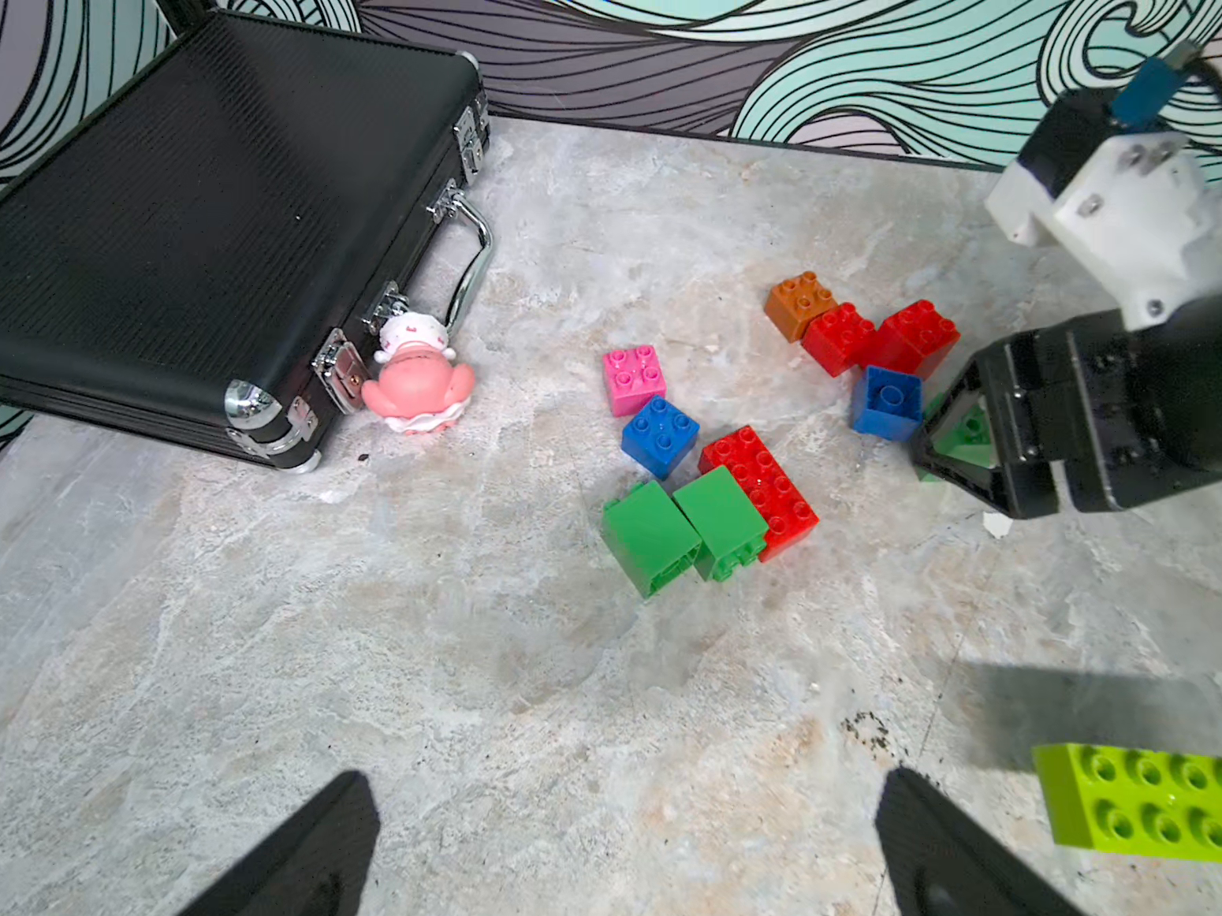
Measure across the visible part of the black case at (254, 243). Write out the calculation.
Real size: about 32.2 cm
Edge pixels: (58, 415), (468, 57)
Size in pixels = sqrt((468 - 58)^2 + (415 - 57)^2) = 544 px
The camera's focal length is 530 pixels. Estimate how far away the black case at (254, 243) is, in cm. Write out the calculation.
Depth = focal length * real size / size in pixels = 530 * 32.2 / 544 = 31.4 cm
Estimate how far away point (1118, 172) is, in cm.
19.6
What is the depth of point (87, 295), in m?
0.265
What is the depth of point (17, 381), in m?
0.258
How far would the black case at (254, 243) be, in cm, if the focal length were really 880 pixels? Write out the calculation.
Depth = focal length * real size / size in pixels = 880 * 32.2 / 544 = 52.1 cm
